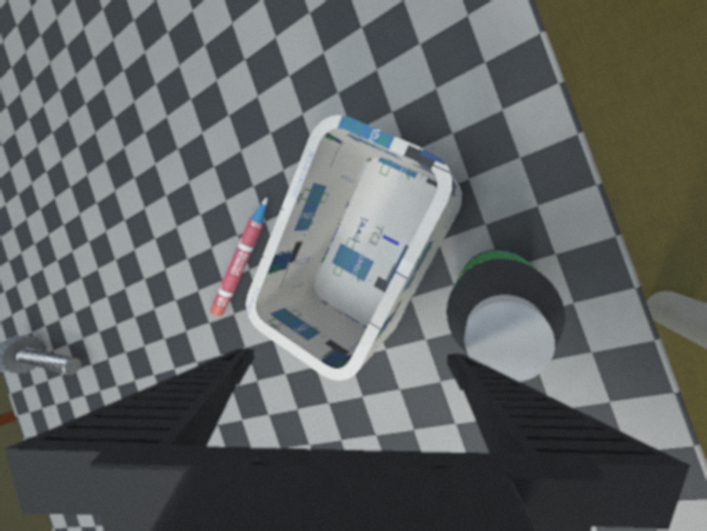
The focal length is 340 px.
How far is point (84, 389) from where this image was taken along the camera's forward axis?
44.2 cm

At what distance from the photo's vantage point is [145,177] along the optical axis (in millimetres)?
363

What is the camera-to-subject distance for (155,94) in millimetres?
346

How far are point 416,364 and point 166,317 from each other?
0.28 metres

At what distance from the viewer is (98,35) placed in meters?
0.37

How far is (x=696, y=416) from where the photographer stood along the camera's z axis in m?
0.93

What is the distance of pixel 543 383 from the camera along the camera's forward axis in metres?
0.24

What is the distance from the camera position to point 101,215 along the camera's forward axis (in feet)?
1.30

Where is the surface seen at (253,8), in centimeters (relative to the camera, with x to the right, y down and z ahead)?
(-8.8, -22.5, 29.5)

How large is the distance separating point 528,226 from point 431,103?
0.11 m

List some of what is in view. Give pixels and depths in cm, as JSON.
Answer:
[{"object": "bolt", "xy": [25, 353], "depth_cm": 43.0}, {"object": "bin", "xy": [351, 245], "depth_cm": 28.2}, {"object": "bottle", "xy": [506, 320], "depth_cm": 12.2}, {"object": "marker", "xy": [239, 260], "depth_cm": 31.3}]

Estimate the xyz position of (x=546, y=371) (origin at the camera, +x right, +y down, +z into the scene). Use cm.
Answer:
(13.8, 7.6, 24.1)

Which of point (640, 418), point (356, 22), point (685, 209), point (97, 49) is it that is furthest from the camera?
point (685, 209)

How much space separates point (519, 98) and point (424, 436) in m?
0.27

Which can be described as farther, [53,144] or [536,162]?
[53,144]

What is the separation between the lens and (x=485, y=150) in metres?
0.24

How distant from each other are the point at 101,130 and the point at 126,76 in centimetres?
6.9

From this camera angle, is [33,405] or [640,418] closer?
[640,418]
